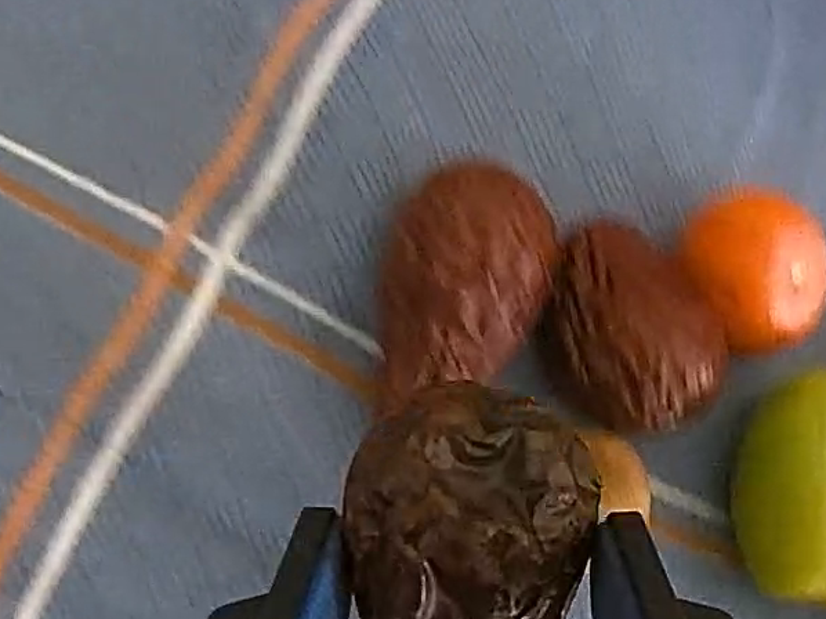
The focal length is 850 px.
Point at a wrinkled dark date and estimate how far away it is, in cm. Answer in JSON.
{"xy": [473, 498], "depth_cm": 10.2}
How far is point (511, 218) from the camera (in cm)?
15.1
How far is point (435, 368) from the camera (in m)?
0.149
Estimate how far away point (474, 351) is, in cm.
15.0
